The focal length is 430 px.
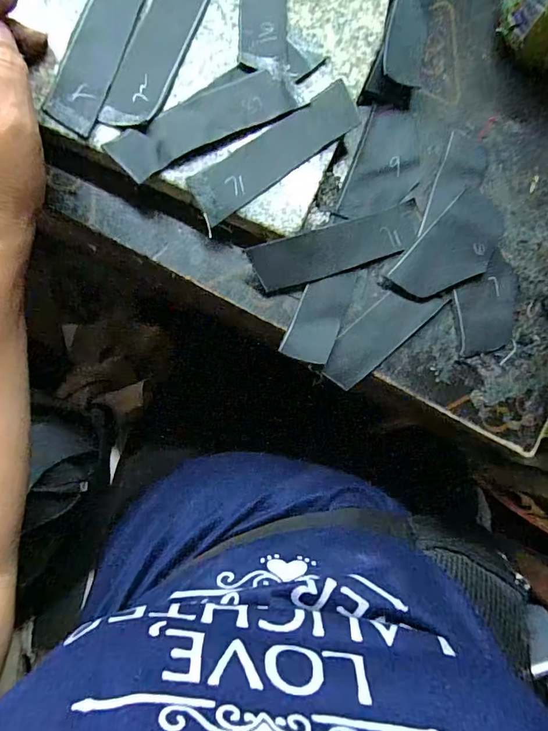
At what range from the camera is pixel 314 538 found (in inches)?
11.03

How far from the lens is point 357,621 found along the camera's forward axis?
22.4cm

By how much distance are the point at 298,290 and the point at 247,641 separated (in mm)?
192

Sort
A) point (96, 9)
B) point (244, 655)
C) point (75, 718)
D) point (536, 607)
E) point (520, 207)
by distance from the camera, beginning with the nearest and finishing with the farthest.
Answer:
point (75, 718) < point (244, 655) < point (96, 9) < point (520, 207) < point (536, 607)

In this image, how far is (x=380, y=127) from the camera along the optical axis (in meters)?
0.292

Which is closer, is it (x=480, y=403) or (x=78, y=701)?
(x=78, y=701)

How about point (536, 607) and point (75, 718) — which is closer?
point (75, 718)

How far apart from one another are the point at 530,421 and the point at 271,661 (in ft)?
0.690

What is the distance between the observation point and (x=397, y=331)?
0.902 ft

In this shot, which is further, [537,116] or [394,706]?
[537,116]

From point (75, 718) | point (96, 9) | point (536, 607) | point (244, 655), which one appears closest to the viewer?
point (75, 718)

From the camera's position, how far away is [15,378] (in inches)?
10.77

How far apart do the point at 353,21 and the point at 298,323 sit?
200mm

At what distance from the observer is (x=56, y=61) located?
0.845 feet

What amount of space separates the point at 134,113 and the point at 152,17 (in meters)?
0.063

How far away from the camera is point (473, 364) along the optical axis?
0.279 m

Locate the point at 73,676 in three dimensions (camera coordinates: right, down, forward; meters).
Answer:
(-0.086, 0.133, 0.186)

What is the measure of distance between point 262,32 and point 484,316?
8.94 inches

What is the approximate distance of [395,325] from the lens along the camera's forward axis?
27.6cm

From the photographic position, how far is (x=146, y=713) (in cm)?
16.5

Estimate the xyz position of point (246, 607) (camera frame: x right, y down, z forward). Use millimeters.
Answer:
(-14, 125, 224)

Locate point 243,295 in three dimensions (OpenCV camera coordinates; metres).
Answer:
(-0.019, -0.044, 0.272)

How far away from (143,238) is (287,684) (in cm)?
24.8
